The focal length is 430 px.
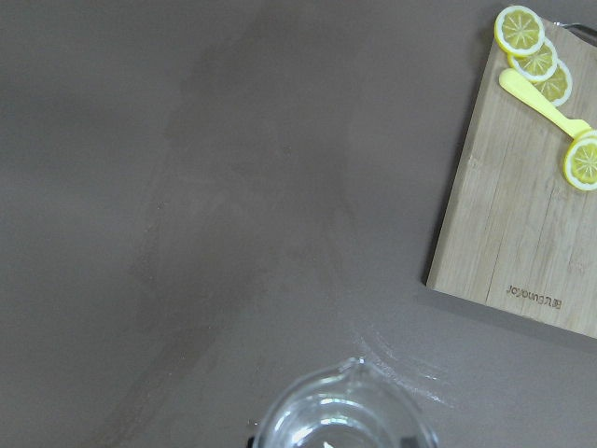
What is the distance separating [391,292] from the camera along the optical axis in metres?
0.462

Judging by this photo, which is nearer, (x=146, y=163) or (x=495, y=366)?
(x=146, y=163)

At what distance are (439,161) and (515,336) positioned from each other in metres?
0.217

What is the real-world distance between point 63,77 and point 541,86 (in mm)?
495

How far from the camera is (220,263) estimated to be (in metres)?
0.428

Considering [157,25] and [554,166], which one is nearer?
[157,25]

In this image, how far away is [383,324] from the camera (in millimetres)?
459

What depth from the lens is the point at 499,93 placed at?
1.552 feet

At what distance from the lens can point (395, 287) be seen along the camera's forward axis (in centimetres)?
46.3

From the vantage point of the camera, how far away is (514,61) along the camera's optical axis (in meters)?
0.469

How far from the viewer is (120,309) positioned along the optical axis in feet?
1.339

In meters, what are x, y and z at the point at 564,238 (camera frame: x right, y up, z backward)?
(0.299, -0.018, -0.486)

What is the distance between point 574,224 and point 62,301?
0.543 metres

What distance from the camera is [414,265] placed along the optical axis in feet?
1.536

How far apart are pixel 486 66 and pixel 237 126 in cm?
28.7

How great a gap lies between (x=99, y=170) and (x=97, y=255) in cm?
8.0

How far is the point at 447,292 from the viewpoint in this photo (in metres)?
0.456

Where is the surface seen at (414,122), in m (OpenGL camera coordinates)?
(0.126, 0.109, -0.472)

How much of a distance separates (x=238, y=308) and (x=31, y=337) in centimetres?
18.8

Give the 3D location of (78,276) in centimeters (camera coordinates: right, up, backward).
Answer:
(-20.6, -5.0, -40.1)

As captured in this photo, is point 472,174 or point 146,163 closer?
point 146,163
